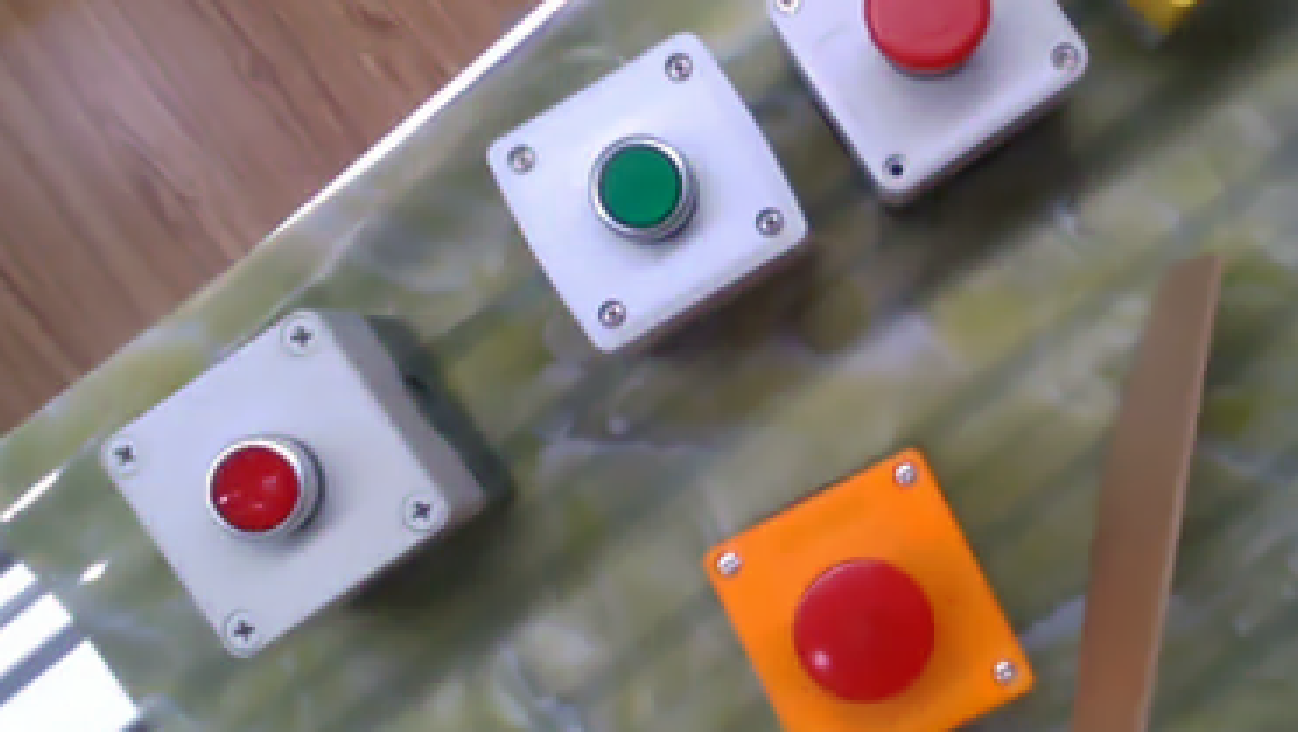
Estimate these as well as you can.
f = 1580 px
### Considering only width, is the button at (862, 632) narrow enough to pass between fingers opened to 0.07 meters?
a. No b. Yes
b. Yes

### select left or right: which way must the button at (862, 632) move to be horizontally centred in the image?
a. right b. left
b. left

